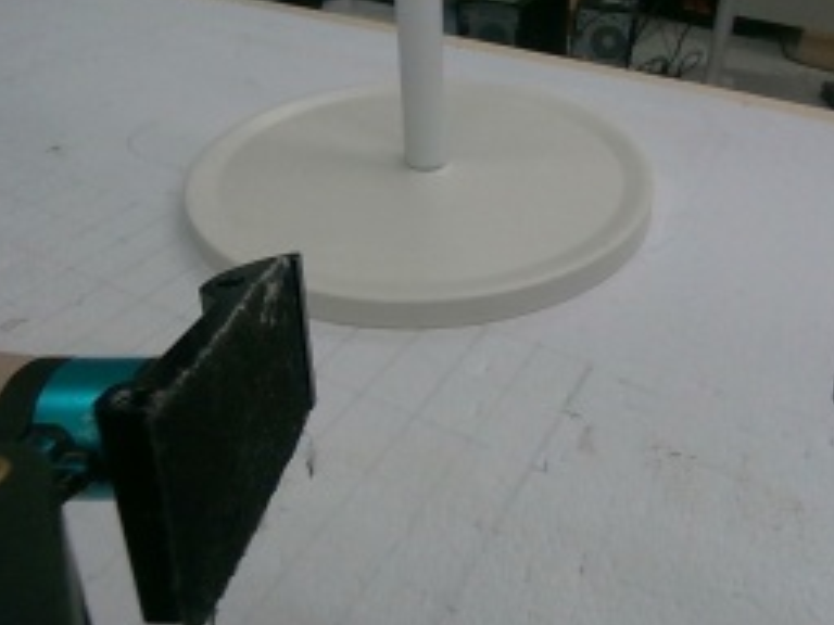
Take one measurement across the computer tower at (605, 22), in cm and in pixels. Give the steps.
Physical size ≈ 14.8 cm
Edge pixels: (575, 17), (632, 27)
Size in the image = √((632 - 575)² + (27 - 17)²) = 58 px
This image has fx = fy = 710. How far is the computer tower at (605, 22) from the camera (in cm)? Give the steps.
Distance from the camera = focal length · physical size / size in the image = 710 · 14.8 / 58 = 181.2 cm
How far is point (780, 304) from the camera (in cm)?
26.8
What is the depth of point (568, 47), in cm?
192.8
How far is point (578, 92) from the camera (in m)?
0.437
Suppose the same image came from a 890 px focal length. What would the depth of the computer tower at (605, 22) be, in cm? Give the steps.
Distance from the camera = focal length · physical size / size in the image = 890 · 14.8 / 58 = 227.1 cm
